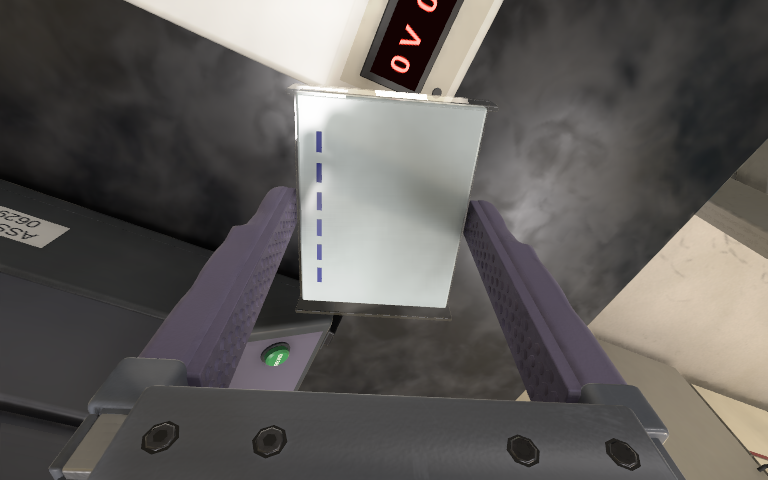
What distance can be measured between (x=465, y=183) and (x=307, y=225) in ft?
0.227

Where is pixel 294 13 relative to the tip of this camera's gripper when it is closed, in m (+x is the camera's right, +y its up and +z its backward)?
(-0.042, 0.096, -0.013)

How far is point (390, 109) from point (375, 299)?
0.089m

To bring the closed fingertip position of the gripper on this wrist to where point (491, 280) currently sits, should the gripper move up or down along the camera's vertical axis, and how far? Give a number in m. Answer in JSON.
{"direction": "down", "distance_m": 0.027}

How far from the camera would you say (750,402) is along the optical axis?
1.788 meters

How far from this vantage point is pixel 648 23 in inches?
9.34

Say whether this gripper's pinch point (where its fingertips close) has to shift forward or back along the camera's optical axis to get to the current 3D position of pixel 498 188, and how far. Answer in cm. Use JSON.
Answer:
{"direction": "forward", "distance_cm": 12.5}

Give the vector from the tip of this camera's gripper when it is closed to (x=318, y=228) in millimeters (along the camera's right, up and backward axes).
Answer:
(-28, -8, 4)

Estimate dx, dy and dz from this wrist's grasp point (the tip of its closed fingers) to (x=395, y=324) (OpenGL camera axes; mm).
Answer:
(12, -94, -195)

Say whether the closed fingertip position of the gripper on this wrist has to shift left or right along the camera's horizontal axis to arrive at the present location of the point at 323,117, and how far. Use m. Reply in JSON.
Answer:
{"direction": "left", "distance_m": 0.022}

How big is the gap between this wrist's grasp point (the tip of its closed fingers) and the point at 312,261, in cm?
4.0

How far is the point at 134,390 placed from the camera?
6.7cm

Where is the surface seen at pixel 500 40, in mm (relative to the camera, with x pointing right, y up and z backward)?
(75, 128, -241)

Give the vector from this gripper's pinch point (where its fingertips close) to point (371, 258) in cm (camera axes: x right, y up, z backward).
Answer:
(-0.5, -2.1, -0.4)

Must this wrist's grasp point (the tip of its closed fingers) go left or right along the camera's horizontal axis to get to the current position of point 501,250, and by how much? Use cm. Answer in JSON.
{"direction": "right", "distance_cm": 4.1}

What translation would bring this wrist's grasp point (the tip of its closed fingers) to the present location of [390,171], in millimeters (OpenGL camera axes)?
(3, 15, 16)

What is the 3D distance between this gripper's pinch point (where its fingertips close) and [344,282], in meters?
0.039

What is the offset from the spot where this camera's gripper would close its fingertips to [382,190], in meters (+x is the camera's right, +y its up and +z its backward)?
(0.000, 0.008, 0.012)

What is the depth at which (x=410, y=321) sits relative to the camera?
0.361 meters

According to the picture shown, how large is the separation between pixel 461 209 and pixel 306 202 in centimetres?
6.6
